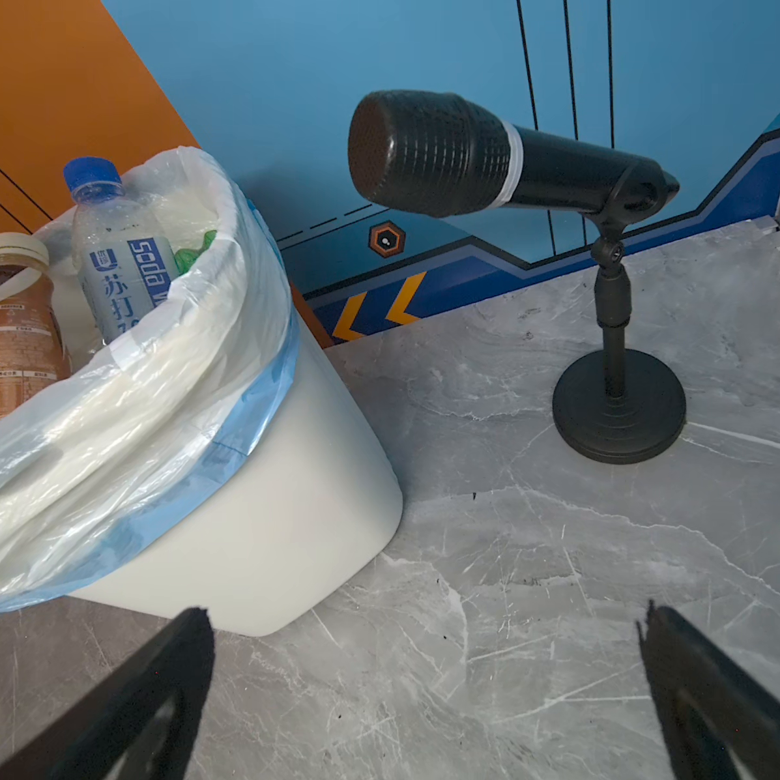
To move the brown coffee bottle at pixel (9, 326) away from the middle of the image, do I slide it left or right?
Left.

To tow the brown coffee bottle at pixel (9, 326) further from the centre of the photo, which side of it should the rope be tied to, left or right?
Left.

